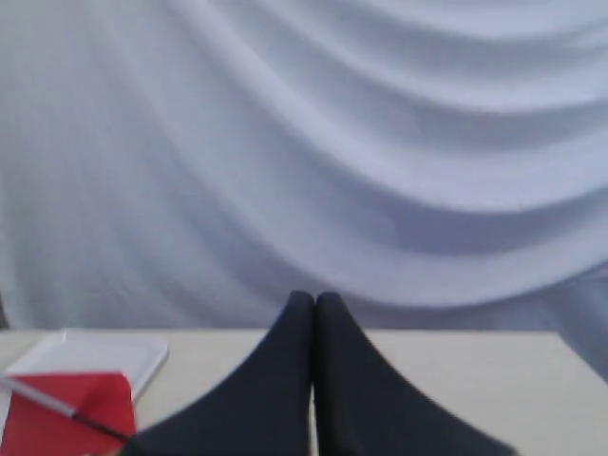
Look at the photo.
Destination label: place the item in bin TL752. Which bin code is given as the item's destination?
TL752
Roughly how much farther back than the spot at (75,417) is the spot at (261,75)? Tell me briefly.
Approximately 632mm.
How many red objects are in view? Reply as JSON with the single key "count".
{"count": 1}
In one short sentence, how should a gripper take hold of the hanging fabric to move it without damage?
Pinch a fold gently and pull slowly so it doesn't tear or snag.
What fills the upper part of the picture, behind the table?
A draped pale cloth
